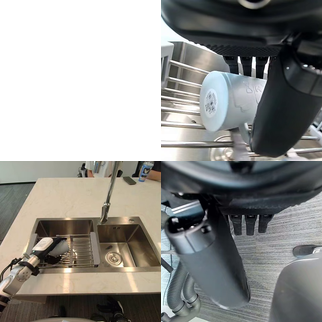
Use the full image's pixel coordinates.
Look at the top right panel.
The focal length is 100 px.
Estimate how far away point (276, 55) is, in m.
0.076
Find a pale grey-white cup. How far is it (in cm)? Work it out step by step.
Position in the image: (223, 100)
Edge pixels: (224, 129), (235, 74)
Span in pixels = √((235 − 224)² + (129 − 74)²) = 56 px
Actual span ≈ 5.3 cm
Distance from the camera = focal length × actual span ÷ span in pixels = 100 × 5.3 ÷ 56 = 9.5 cm
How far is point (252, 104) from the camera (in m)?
0.099
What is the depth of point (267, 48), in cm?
6.3
